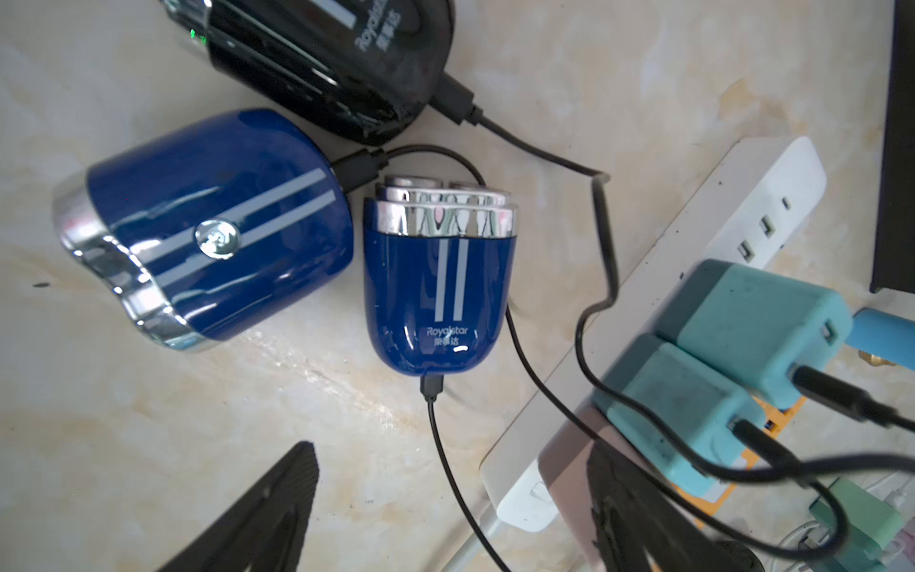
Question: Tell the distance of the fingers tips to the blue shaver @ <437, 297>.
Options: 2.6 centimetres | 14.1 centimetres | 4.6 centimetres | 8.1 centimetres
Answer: 4.6 centimetres

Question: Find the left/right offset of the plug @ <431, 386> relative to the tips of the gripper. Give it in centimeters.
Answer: Left by 0.9 centimetres

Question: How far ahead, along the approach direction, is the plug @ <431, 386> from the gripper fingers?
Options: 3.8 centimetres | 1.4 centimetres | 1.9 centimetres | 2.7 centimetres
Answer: 3.8 centimetres

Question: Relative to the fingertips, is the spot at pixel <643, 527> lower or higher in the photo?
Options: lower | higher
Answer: lower

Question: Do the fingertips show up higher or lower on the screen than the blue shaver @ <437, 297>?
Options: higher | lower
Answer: lower

